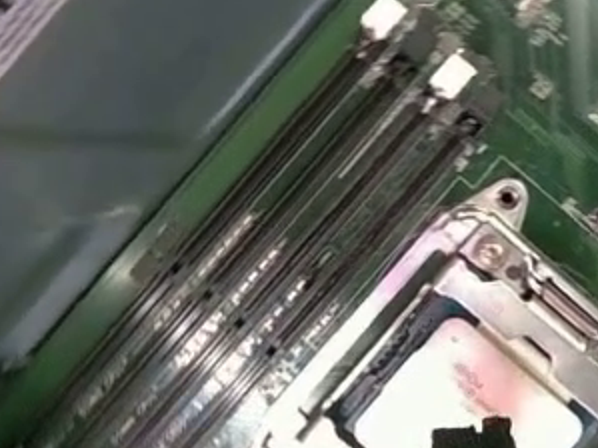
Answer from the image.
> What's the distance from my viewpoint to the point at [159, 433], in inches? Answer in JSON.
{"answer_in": 8.2}
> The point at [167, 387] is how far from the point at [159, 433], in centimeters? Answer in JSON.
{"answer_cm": 1.2}
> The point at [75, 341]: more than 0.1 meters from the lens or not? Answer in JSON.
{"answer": true}
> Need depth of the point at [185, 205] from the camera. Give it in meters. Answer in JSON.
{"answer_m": 0.201}
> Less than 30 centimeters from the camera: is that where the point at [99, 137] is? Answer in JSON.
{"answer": true}
